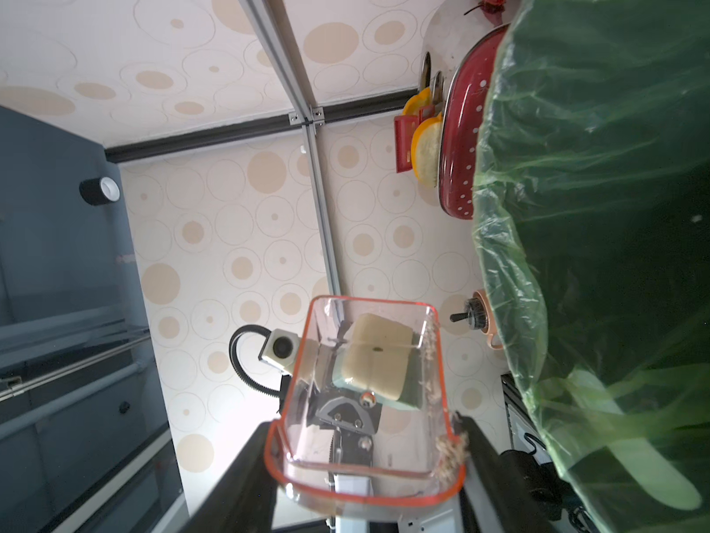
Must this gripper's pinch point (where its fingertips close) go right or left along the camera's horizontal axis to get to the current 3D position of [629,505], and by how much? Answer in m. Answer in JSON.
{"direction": "right", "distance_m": 0.102}

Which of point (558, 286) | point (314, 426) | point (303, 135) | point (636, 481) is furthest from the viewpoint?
point (303, 135)

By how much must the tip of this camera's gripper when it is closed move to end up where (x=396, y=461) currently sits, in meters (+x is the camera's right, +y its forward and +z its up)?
(0.007, -0.016, 0.002)

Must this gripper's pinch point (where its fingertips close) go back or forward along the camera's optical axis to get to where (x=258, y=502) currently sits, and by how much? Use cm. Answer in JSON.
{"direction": "back", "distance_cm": 1.7}

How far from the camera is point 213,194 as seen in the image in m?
0.816

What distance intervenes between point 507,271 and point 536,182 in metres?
0.052

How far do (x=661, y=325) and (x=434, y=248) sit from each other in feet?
2.134

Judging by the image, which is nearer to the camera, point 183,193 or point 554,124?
point 554,124

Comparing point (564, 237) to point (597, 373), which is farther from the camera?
point (564, 237)

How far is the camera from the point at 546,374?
0.156m

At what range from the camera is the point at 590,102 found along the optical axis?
14.7cm

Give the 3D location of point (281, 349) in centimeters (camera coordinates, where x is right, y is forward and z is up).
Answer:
(-7.9, 32.9, -8.4)

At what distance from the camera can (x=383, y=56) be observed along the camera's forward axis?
61.9 centimetres

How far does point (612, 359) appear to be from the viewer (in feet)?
0.514

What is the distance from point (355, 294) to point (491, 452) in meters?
0.740

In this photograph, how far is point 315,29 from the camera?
1.698ft

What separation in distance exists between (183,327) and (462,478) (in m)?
0.911

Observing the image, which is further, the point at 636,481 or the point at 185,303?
the point at 185,303

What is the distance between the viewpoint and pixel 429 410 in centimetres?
8.6

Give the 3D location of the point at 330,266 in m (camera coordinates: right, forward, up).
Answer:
(-0.063, 0.791, 0.001)

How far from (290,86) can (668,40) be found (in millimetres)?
604

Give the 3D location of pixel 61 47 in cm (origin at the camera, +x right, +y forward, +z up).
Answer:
(-44.5, 46.9, 30.9)

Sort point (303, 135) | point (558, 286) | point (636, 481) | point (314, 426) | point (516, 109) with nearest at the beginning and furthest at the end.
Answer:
point (314, 426) < point (636, 481) < point (516, 109) < point (558, 286) < point (303, 135)

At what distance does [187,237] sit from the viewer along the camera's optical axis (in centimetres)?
82.4

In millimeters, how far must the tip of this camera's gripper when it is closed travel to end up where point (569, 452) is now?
102

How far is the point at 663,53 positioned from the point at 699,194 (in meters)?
0.090

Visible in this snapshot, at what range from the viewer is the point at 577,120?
154mm
